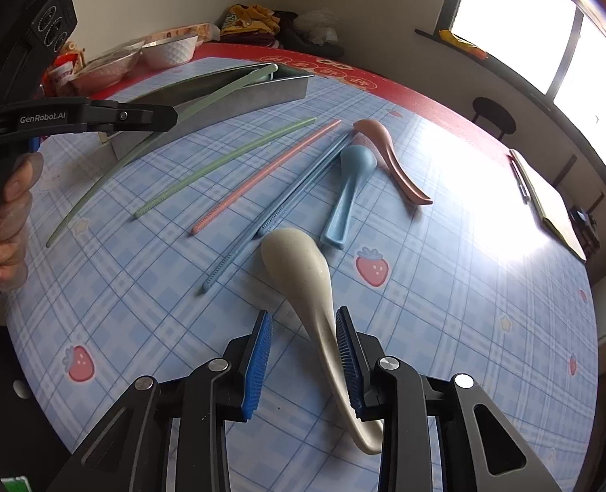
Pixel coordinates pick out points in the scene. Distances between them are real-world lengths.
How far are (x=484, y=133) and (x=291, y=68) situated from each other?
467 mm

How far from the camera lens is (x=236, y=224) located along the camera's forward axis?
0.17 meters

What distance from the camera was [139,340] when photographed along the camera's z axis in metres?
0.12

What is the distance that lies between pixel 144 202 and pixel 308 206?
0.14m

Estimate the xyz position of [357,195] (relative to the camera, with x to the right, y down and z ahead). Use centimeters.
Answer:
(4.7, -4.3, 20.8)

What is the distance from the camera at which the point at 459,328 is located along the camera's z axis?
0.15 m

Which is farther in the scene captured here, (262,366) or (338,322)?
(338,322)

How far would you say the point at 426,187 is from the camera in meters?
0.24

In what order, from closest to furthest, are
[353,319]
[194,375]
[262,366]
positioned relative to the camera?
[194,375]
[262,366]
[353,319]

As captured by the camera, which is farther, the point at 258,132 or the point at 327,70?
the point at 327,70

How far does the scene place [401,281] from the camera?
163 mm

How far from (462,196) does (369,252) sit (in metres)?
0.17

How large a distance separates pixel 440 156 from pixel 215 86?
1.081 ft

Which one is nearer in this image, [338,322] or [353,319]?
[338,322]

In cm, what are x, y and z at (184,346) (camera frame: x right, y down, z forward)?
(-6.6, 5.5, 11.9)

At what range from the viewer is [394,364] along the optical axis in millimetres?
73

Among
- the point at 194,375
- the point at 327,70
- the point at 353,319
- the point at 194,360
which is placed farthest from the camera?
the point at 327,70

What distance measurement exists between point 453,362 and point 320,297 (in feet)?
0.34

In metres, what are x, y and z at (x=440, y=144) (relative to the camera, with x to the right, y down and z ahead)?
(0.206, -0.156, 0.315)

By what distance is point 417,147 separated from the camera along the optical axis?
0.29m

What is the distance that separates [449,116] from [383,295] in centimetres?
50.9

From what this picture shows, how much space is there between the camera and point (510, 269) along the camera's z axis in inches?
7.48

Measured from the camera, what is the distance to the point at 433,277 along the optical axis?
169 millimetres
